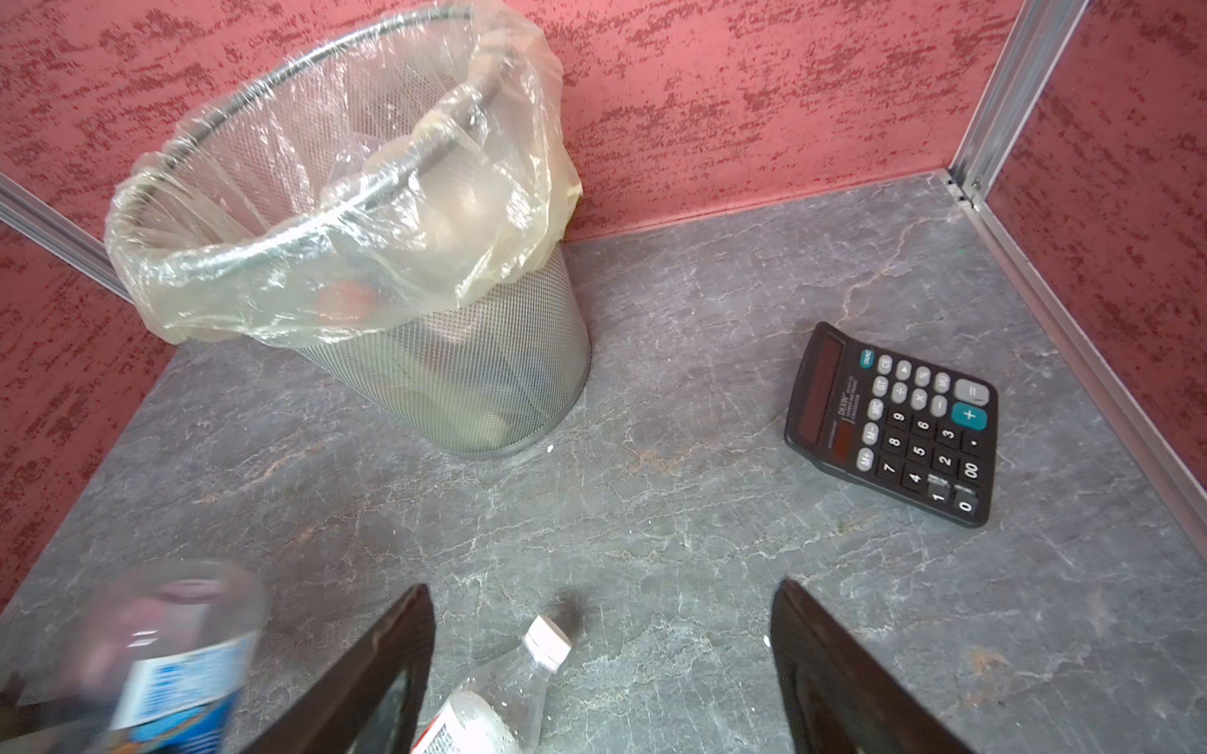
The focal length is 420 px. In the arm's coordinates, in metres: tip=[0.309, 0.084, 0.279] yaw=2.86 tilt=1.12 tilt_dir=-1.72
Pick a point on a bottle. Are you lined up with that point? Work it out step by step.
Bottle: at (488, 721)
Where the gripper would land if it went straight down: (691, 671)
Error right in the picture ≈ -0.127 m
Error up in the picture ≈ -0.024 m
Picture right, in the arm's axes = (cos(yaw), sin(yaw)) = (cos(2.86), sin(2.86)) = (-0.961, 0.278)
Picture up, in the arm's axes = (-sin(yaw), cos(yaw)) = (-0.278, -0.961)
Move = error right * picture right + error up * picture up = -0.127 * (-0.961, 0.278) + (-0.024) * (-0.278, -0.961) = (0.129, -0.012) m
Goal = tip + move = (0.309, 0.084) + (0.129, -0.012) = (0.438, 0.072) m
Distance to move = sqrt(0.129^2 + (-0.012)^2) = 0.130 m
Lined up (within 0.02 m)? 0.130 >= 0.02, so no
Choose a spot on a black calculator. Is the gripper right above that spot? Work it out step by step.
Black calculator: at (890, 420)
Where the gripper would land if it went straight down: (691, 671)
Error right in the picture ≈ 0.179 m
Error up in the picture ≈ 0.150 m
Picture right, in the arm's axes = (cos(yaw), sin(yaw)) = (cos(2.86), sin(2.86)) = (-0.961, 0.278)
Picture up, in the arm's axes = (-sin(yaw), cos(yaw)) = (-0.278, -0.961)
Move = error right * picture right + error up * picture up = 0.179 * (-0.961, 0.278) + 0.150 * (-0.278, -0.961) = (-0.214, -0.094) m
Goal = tip + move = (0.309, 0.084) + (-0.214, -0.094) = (0.095, -0.010) m
Distance to move = sqrt((-0.214)^2 + (-0.094)^2) = 0.234 m
Lined up (within 0.02 m)? 0.234 >= 0.02, so no
